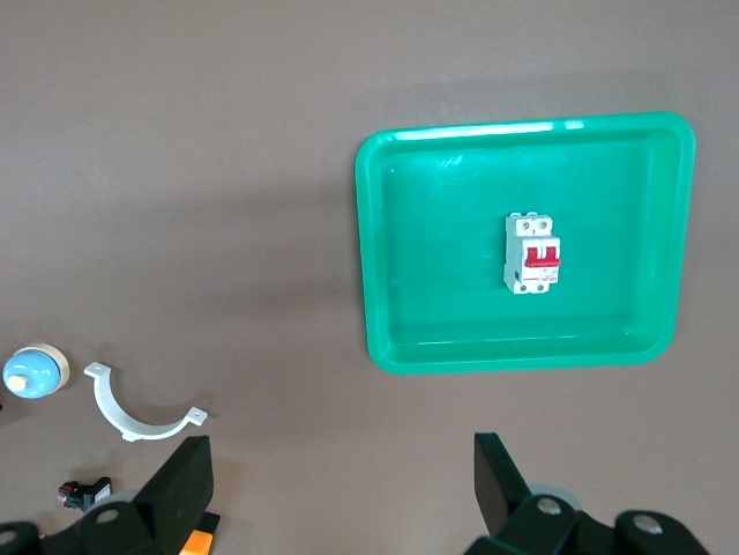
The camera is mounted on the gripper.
Q1. Measure the width of the green tray at (440, 190) from the image. Measure in millimetres.
A1. 328 mm

Q2. Measure the width of the breaker at (532, 248) from the image. Measure in millimetres.
A2. 54 mm

Q3. If I'm looking through this camera, how far away is the white curved strip at (134, 430) in millimetres?
A3. 551 mm

Q4. Length of the breaker at (532, 248) (longest side) in millimetres?
A4. 81 mm

Q5. How much distance separates the camera from the breaker at (532, 248) in millimetres?
A5. 421 mm

